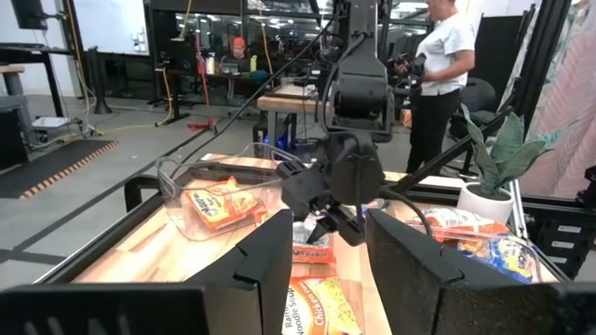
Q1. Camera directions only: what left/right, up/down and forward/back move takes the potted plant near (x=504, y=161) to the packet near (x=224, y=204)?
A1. 51.8 cm left / 7.9 cm down / 0.7 cm back

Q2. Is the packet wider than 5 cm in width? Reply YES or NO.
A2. YES

